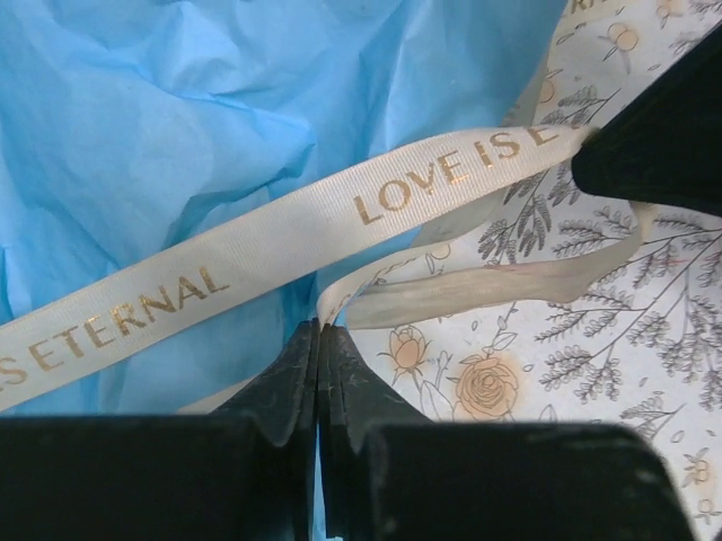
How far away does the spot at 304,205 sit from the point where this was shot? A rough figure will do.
Approximately 0.15m.
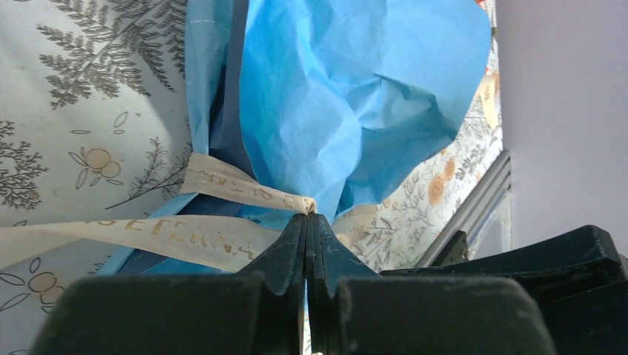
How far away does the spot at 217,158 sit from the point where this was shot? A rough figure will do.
Approximately 0.15m.
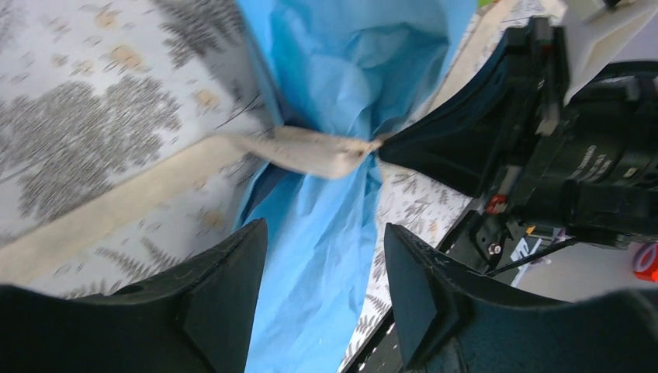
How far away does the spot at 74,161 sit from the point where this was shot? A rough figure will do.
Approximately 0.22m.
